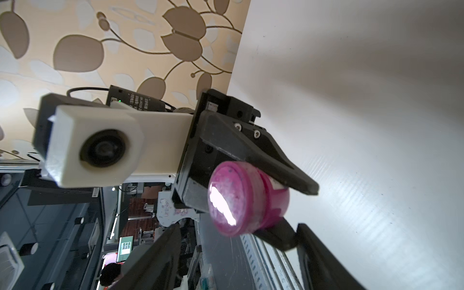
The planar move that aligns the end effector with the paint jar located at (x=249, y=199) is 0.6 centimeters to the right and 3.2 centimeters up.
